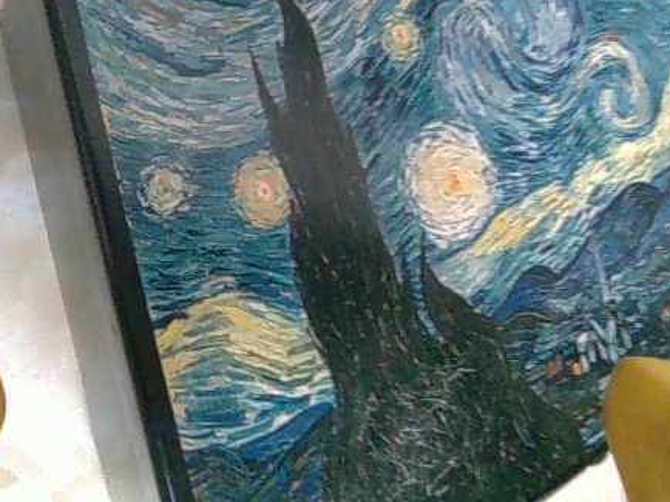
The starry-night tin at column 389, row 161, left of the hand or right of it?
Hmm, right.
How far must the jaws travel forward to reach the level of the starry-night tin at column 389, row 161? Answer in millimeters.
Something like 63 mm.
